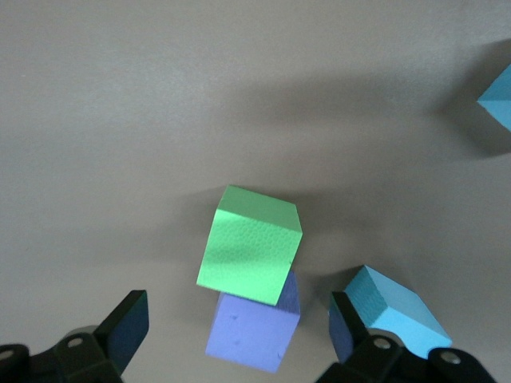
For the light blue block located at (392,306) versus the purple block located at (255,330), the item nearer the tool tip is the purple block.
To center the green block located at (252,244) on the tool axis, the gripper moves 0.7cm right and 2.4cm up.
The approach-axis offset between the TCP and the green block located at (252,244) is 4.8cm.
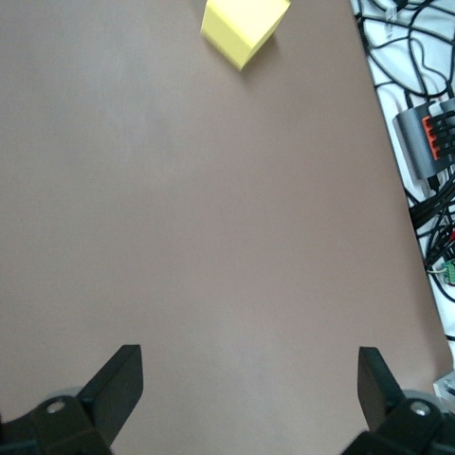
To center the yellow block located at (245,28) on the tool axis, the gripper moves 1.8cm left and 24.7cm up.
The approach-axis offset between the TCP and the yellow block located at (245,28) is 22.5cm.
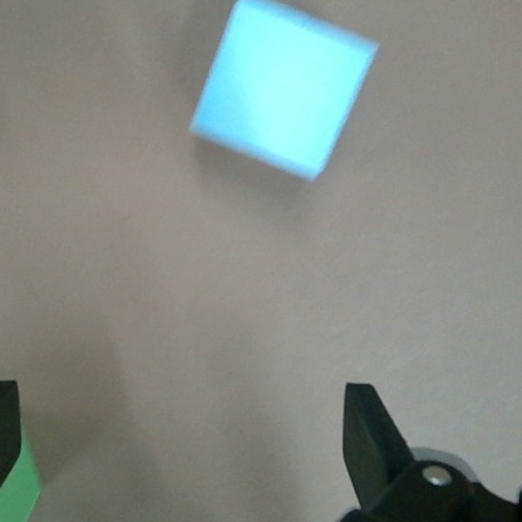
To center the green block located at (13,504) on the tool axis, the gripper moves 10.3cm left and 11.3cm down.
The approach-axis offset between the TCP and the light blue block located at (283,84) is 7.9cm.
